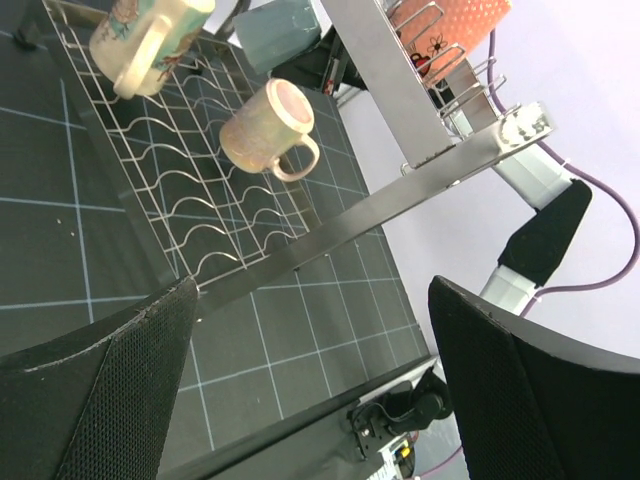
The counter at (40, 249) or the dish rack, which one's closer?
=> dish rack
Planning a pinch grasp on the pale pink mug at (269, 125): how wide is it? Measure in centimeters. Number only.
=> 13.2
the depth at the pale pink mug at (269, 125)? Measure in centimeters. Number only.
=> 49.5
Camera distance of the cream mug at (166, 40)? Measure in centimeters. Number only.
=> 43.0
